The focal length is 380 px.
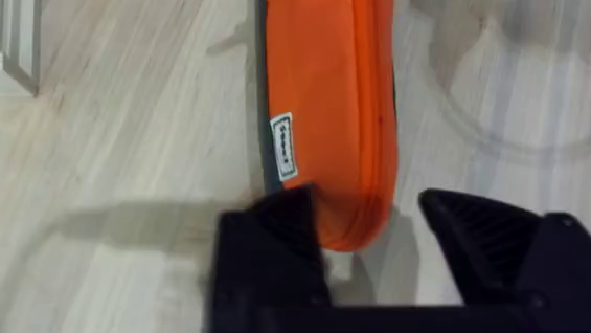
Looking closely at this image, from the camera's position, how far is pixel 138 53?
0.852ft

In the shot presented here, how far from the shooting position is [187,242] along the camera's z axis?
0.242 m

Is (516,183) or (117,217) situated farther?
(516,183)

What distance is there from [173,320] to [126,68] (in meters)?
0.168

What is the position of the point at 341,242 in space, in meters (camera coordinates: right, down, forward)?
(0.025, 0.041, 0.204)

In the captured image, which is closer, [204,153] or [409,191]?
[204,153]

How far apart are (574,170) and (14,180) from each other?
0.408 m

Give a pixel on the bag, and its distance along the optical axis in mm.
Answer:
(332, 97), 207 mm

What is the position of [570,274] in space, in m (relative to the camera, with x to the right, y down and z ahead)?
(0.082, 0.033, 0.117)

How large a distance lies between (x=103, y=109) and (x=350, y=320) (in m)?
0.222

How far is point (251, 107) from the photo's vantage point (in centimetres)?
26.9

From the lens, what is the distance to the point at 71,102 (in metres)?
0.244

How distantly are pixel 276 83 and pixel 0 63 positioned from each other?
15.1 centimetres

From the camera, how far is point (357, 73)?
20.0 centimetres

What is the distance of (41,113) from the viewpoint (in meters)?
0.239

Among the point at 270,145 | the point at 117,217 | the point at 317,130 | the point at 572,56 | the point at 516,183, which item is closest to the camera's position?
the point at 317,130

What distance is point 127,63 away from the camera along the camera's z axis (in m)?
0.257

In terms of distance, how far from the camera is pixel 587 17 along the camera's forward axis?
1.155 ft
